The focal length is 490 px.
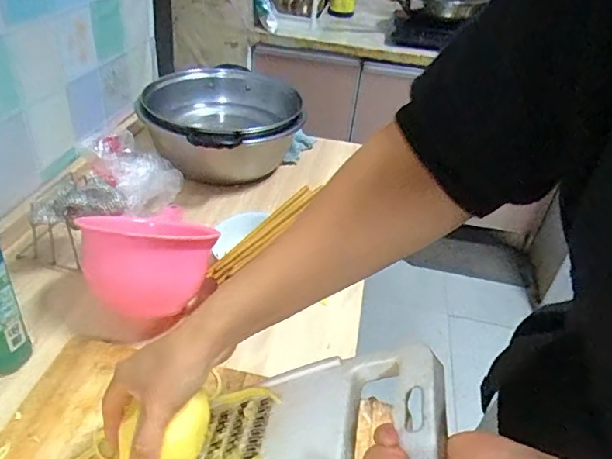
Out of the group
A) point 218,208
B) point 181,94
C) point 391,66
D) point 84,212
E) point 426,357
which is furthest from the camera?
point 391,66

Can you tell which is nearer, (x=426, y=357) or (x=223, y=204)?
(x=426, y=357)

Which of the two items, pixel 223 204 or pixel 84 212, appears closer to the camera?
pixel 84 212

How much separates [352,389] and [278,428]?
5.8 cm

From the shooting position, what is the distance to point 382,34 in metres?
1.894

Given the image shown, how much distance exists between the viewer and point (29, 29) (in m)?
0.649

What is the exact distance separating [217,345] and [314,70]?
4.833 ft

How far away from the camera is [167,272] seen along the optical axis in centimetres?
50.8

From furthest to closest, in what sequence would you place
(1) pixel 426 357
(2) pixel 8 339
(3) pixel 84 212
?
1. (3) pixel 84 212
2. (2) pixel 8 339
3. (1) pixel 426 357

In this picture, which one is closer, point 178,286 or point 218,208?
point 178,286

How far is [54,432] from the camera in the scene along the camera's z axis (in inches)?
16.87

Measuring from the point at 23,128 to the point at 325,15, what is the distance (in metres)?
1.461

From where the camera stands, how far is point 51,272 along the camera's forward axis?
0.616m

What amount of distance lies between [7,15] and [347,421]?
635 mm

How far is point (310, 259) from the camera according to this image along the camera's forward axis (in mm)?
322

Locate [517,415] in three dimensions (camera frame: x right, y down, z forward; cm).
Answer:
(13.8, 12.2, 32.6)

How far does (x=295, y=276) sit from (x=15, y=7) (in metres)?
0.557

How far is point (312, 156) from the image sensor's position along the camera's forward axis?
0.953 m

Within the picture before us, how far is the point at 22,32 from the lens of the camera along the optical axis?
0.642 meters

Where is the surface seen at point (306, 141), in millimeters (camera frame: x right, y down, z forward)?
(1, -173, 971)

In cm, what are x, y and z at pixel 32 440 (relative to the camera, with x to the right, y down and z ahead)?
(-24.0, 18.6, 42.0)

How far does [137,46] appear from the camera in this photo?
989 mm

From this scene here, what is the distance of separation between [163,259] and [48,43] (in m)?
0.419
